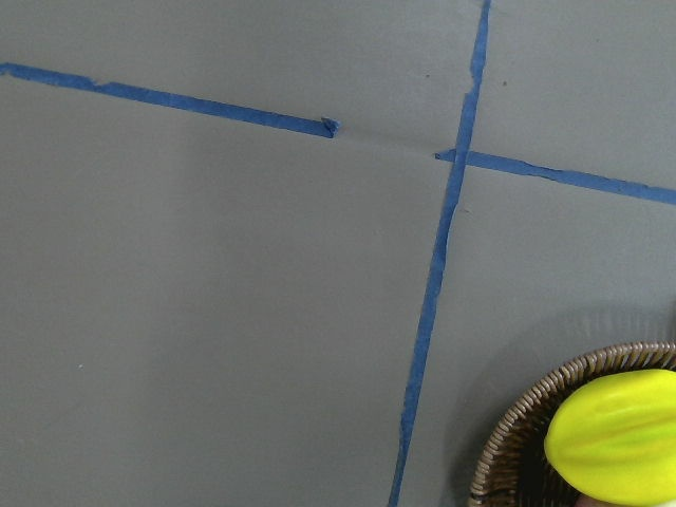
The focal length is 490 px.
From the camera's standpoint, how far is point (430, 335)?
13.48 inches

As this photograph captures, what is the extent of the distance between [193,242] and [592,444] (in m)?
0.285

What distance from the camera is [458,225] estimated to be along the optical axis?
34.5 centimetres

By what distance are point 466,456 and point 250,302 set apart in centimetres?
18.4

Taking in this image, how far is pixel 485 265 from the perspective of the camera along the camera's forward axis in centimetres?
34.4

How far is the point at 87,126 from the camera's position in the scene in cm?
35.1

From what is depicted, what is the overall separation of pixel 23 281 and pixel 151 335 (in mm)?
100

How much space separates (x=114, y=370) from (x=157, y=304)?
2.17 inches

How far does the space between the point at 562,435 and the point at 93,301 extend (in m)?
0.322

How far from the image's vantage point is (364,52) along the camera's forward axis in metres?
0.350

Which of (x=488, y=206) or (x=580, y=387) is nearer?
(x=580, y=387)

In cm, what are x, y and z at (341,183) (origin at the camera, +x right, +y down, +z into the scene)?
(0.2, -4.9, 34.7)

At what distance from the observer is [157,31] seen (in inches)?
13.88

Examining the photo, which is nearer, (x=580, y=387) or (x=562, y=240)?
(x=580, y=387)

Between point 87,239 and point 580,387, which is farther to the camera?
point 87,239

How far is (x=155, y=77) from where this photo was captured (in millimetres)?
351

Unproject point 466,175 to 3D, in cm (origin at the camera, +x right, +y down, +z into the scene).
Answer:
(9.0, -5.4, 34.6)

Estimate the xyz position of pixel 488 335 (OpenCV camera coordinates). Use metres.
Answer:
(0.104, 0.058, 0.342)

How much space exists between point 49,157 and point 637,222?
421mm

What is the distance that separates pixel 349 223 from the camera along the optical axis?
34.6 centimetres

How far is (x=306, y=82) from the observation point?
0.350 meters
